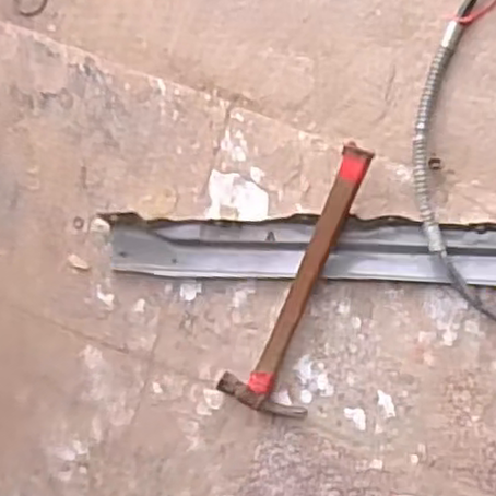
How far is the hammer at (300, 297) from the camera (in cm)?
102.0
